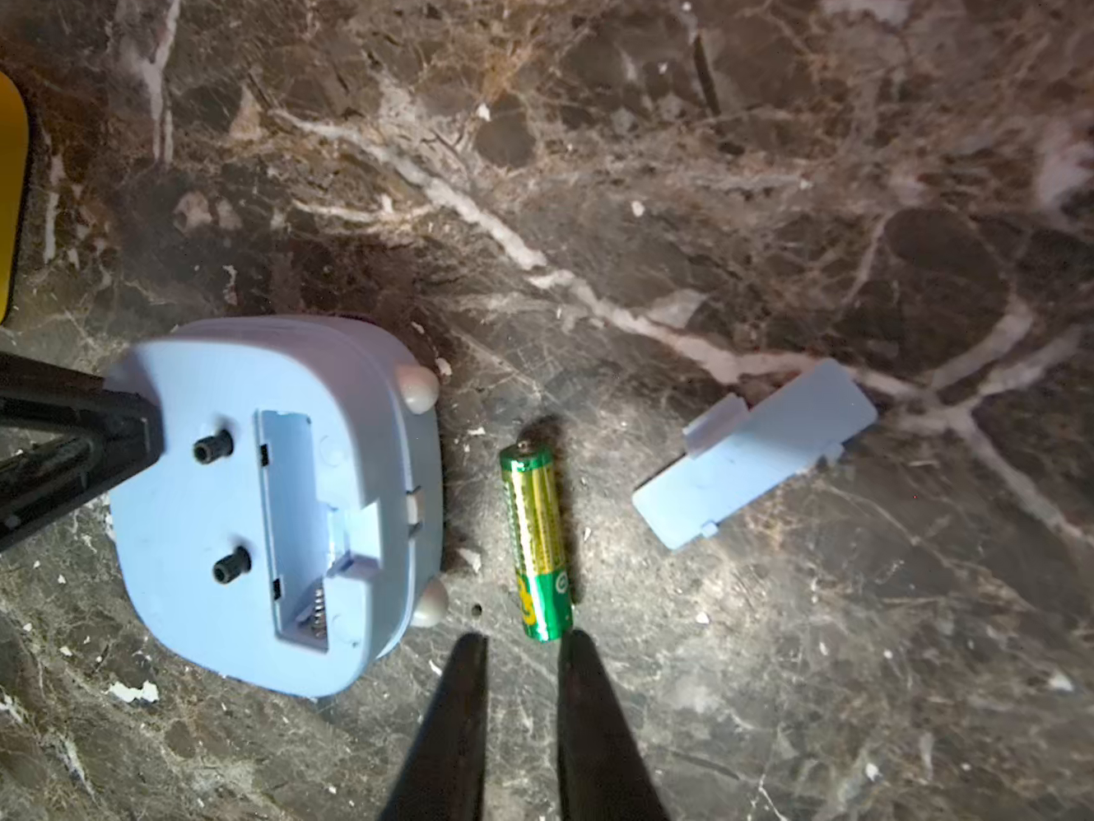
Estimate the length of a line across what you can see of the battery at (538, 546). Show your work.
True size ≈ 5.0 cm
Endpoints: (523, 440), (552, 639)
Size in pixels = √((552 - 523)² + (639 - 440)²) = 201 px
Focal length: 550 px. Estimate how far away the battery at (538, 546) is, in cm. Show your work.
Depth = focal length × true size / size in pixels = 550 × 5.0 / 201 = 13.7 cm
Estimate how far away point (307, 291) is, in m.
0.171
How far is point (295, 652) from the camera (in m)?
0.141
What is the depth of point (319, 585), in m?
0.150
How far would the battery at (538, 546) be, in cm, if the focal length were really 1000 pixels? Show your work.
Depth = focal length × true size / size in pixels = 1000 × 5.0 / 201 = 24.9 cm
